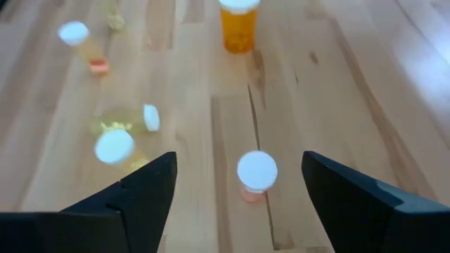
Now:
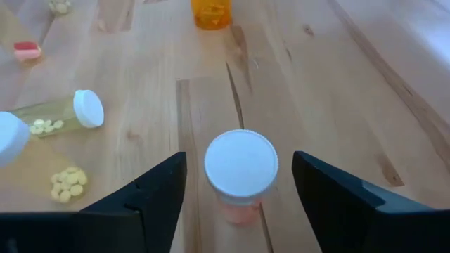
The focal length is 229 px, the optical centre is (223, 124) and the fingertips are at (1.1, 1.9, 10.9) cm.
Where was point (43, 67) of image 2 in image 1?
[111, 79]
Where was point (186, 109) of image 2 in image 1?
[217, 120]
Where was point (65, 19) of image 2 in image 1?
[121, 36]
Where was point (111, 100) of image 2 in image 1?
[163, 110]
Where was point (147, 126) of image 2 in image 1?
[189, 131]
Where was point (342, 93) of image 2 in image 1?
[332, 114]
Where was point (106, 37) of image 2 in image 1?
[155, 55]
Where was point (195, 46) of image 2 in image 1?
[224, 67]
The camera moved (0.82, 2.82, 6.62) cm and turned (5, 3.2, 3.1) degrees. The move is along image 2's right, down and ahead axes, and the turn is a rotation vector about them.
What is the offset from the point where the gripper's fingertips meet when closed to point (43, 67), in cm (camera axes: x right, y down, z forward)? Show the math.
Match in image 1: (111, 79)
Lens distortion: small
With the camera's turn undone = (111, 79) rotated by (-5, -3.2, -3.1) degrees = (94, 105)
Disparity in x = 94 - 43 = 51 px
Pixels from centre = 94 - 223 = -129 px
Depth = (focal length · move right - pixels from centre · move ahead) / disparity = (229 · 0.82 - (-129) · 6.62) / 51 = (187.78 - (-853.98)) / 51 = 1041.76 / 51 = 20.4 cm
Right of the camera ≈ -16.2 cm
Down from the camera ≈ -5.1 cm
From the fingertips = (right, down, depth) - fingertips = (-16.2, -5.1, 20.4) - (1.1, 1.9, 10.9) = (-17.3, -7.0, 9.5) cm
Between the fingers? no
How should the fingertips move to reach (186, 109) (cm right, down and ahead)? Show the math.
Match in image 1: (217, 120)
Lens distortion: small
With the camera's turn undone = (217, 120) rotated by (-5, -3.2, -3.1) degrees = (204, 141)
Disparity in y = 141 - 109 = 32 px
Pixels from centre = 141 - 124 = 17 px
Depth = (focal length · move down - pixels from centre · move ahead) / disparity = (229 · 2.82 - 17 · 6.62) / 32 = (645.78 - 112.54) / 32 = 533.24 / 32 = 16.7 cm
Right of the camera = (x - centre x) · depth / focal length = (186 - 223) · 16.7 / 229 = -2.7 cm
Down from the camera = (y - centre y) · depth / focal length = (109 - 124) · 16.7 / 229 = -1.1 cm
From the fingertips = (right, down, depth) - fingertips = (-2.7, -1.1, 16.7) - (1.1, 1.9, 10.9) = (-3.8, -3.0, 5.8) cm
Between the fingers? no
